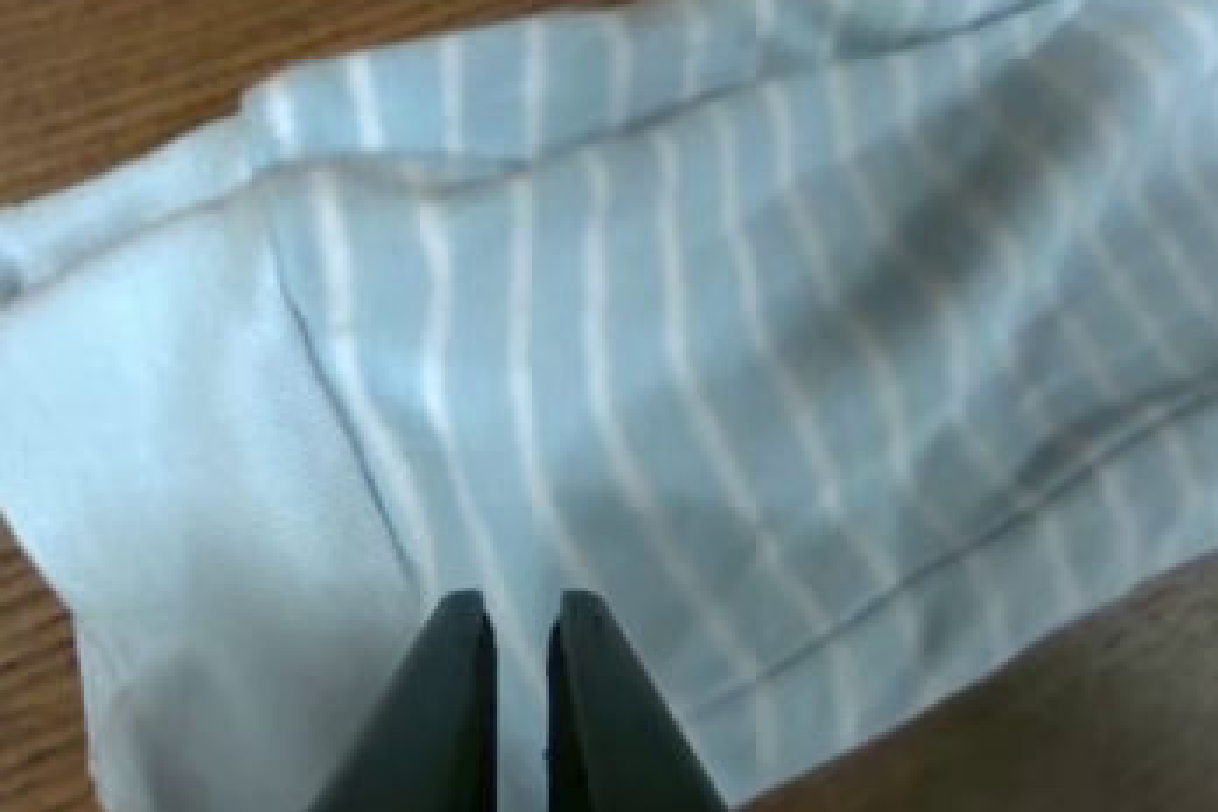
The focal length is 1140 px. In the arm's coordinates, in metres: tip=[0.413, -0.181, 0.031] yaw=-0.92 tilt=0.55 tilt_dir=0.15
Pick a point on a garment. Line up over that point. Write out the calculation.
Garment: pixel (806, 306)
Spot straight below the gripper: (438, 547)
Error right in the image ≈ 0.048 m
Error up in the image ≈ 0.028 m
Image right, in the arm's axes = (cos(yaw), sin(yaw)) = (cos(-0.92), sin(-0.92)) = (0.606, -0.796)
Image up, in the arm's axes = (-sin(yaw), cos(yaw)) = (0.796, 0.606)
Move = error right × image right + error up × image up = 0.048 × (0.606, -0.796) + 0.028 × (0.796, 0.606) = (0.051, -0.021) m
Goal = tip + move = (0.413, -0.181) + (0.051, -0.021) = (0.464, -0.202) m
Distance to move = √(0.051² + (-0.021)²) = 0.055 m
Already lined up (within 0.02 m)? 0.055 ≥ 0.02, so no
